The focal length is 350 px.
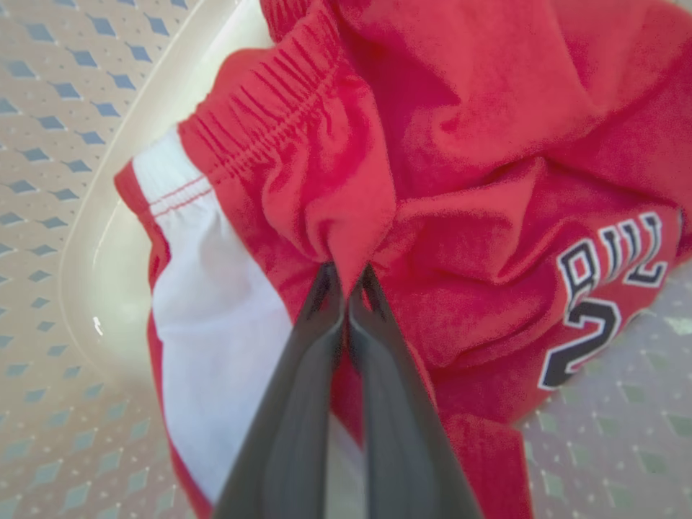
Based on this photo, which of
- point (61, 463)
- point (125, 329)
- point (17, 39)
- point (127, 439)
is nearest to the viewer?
point (17, 39)

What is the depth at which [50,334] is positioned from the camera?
0.128 m

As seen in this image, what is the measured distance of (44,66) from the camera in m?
0.097

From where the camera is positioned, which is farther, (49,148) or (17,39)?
(49,148)

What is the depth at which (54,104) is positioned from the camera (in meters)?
0.106

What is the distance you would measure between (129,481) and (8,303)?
7.5 centimetres

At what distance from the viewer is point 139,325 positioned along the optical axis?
0.514 feet

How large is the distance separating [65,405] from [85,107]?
0.107m

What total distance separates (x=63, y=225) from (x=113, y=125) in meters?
0.043

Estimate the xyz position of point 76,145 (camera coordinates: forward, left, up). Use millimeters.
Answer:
(119, 97, 41)

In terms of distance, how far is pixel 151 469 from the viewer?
0.413 feet

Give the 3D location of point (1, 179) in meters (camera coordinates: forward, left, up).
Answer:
(0.101, 0.108, 0.025)

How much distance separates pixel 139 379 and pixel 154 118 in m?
0.111

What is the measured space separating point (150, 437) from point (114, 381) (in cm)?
2.7

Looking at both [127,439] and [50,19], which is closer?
[50,19]

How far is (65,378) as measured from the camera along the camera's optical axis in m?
0.126

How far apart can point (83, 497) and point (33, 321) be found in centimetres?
6.4

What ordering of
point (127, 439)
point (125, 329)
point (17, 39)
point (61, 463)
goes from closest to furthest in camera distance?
1. point (17, 39)
2. point (61, 463)
3. point (127, 439)
4. point (125, 329)

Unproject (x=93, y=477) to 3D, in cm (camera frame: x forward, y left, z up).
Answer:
(11.1, 8.3, -7.2)

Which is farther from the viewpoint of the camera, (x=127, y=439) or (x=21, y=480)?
(x=127, y=439)

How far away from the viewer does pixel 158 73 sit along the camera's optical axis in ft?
0.433

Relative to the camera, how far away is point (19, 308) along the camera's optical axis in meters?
0.118

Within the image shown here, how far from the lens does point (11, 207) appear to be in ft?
0.354
